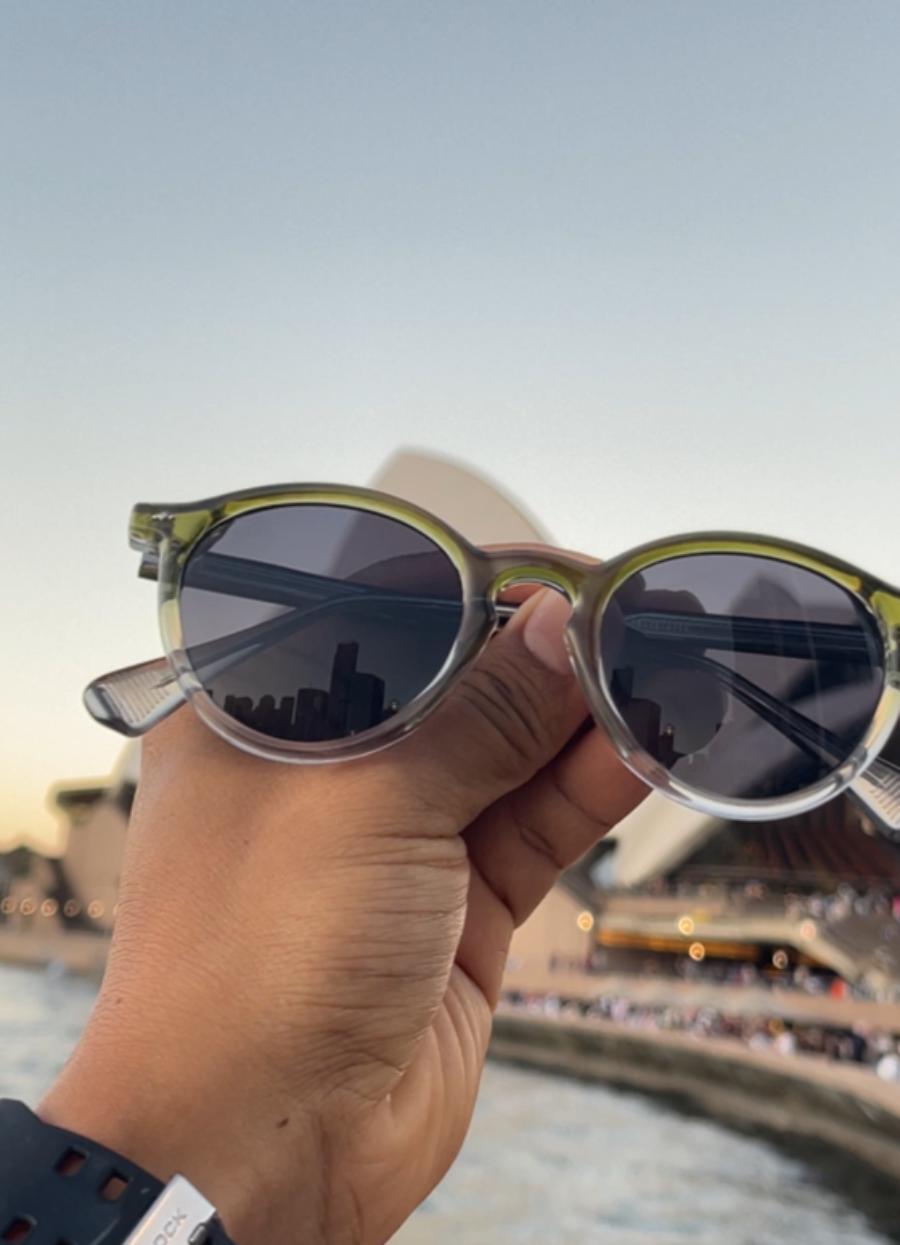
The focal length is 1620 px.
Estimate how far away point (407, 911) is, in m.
0.28
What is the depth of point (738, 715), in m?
0.29
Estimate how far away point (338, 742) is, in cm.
27.6
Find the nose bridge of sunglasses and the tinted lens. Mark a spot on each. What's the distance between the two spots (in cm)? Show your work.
Nose bridge of sunglasses: at (532, 577), depth ≈ 28.4 cm
Tinted lens: at (741, 670), depth ≈ 28.6 cm
Difference in the image plane ≈ 4.0 cm
Depth difference = 28.6 - 28.4 = 0.2 cm
Total distance = √(difference in the image plane² + depth difference²) = √(4.0² + 0.2²) = 4.0 cm
